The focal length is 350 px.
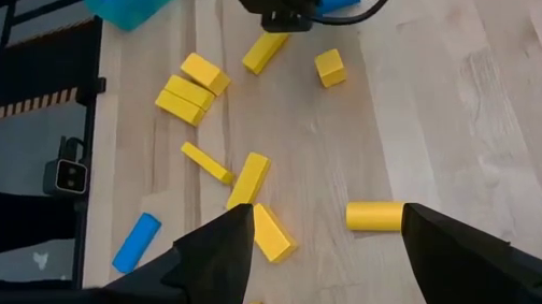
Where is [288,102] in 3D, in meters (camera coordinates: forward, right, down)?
(0.446, 0.023, -0.063)

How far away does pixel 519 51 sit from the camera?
361mm

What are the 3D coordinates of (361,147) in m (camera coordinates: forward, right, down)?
(0.394, 0.105, -0.005)

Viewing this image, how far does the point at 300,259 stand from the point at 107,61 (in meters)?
0.455

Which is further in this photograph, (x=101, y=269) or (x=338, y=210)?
(x=101, y=269)

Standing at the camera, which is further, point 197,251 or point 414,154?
point 414,154

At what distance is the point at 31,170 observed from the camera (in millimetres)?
1784

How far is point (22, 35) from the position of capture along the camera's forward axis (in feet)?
7.164

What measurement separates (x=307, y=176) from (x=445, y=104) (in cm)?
17.6

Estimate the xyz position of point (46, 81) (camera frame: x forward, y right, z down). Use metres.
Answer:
(1.966, -1.204, -0.382)

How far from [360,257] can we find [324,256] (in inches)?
1.55

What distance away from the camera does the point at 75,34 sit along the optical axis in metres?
1.998

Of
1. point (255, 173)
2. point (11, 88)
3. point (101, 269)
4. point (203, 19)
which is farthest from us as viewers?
point (11, 88)

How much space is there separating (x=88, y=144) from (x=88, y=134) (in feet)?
0.055

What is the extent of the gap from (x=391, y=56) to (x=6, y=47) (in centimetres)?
252.7

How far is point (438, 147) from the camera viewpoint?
0.363 metres

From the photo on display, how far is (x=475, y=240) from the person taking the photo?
2.96 inches

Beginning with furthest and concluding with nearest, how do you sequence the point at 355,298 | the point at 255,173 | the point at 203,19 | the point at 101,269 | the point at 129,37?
the point at 129,37, the point at 203,19, the point at 101,269, the point at 255,173, the point at 355,298

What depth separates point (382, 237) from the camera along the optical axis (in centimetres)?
35.7

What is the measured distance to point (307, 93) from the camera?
0.440 metres

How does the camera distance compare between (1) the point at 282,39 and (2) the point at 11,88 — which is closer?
(1) the point at 282,39

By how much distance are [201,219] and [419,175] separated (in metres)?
0.265

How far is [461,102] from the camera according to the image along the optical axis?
0.368 meters
